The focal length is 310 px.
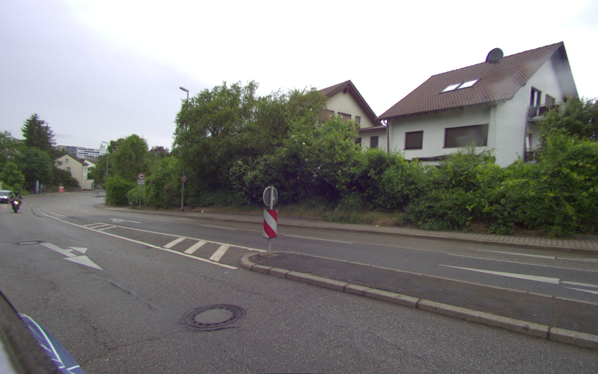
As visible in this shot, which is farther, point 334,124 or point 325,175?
point 334,124

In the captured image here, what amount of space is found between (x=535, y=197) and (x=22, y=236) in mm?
18738

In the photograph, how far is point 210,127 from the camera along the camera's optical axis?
2305cm

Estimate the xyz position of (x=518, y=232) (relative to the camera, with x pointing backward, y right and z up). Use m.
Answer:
(-11.25, 8.12, -1.63)

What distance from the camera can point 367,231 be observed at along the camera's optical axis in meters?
13.4

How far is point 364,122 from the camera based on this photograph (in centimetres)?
3456

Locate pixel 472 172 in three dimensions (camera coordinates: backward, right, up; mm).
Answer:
(-12686, 7262, 547)

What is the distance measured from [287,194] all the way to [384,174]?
6.71 meters

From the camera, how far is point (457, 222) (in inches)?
490

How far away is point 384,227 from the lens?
14.3 m

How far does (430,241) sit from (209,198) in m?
18.2

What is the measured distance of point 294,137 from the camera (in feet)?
56.0

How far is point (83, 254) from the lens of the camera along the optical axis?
810cm

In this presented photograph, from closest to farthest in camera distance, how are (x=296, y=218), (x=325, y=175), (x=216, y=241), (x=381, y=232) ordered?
(x=216, y=241), (x=381, y=232), (x=325, y=175), (x=296, y=218)

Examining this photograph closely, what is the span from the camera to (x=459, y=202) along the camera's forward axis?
12402mm

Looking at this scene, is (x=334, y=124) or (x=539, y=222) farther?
(x=334, y=124)

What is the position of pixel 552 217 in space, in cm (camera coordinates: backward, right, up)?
(-1066, 884, -103)

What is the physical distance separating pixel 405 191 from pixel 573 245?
246 inches

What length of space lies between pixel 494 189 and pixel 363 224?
18.6 ft

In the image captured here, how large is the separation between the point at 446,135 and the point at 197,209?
19914mm

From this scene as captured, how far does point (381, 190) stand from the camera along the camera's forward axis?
1517 centimetres

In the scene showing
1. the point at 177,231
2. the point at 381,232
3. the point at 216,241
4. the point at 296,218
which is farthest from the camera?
the point at 296,218

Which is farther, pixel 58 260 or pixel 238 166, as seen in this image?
pixel 238 166
